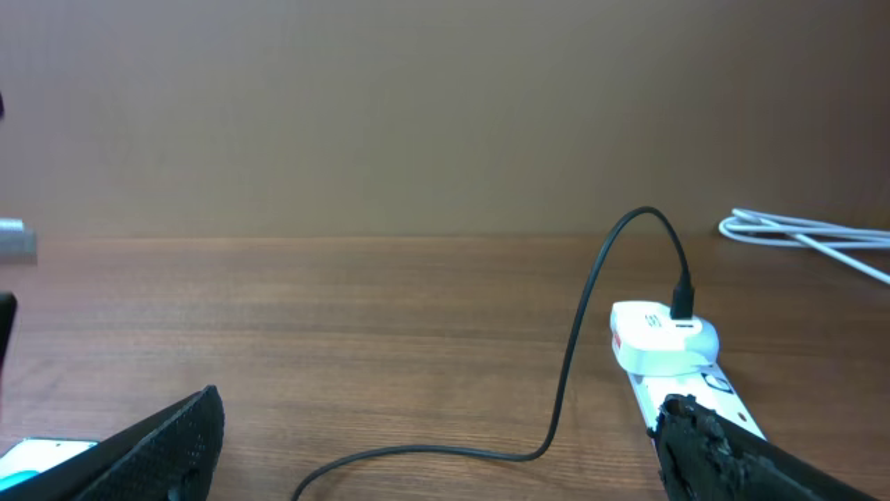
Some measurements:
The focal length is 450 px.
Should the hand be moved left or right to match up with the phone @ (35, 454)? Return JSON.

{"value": "left"}

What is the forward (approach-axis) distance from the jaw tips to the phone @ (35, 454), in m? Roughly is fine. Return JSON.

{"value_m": 0.15}

